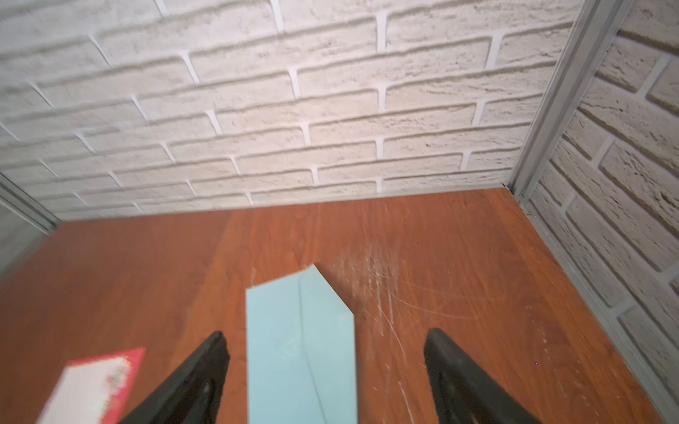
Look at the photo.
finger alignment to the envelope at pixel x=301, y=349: 3.1 centimeters to the left / 23.9 centimeters down
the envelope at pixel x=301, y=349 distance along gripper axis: 15.9 centimeters
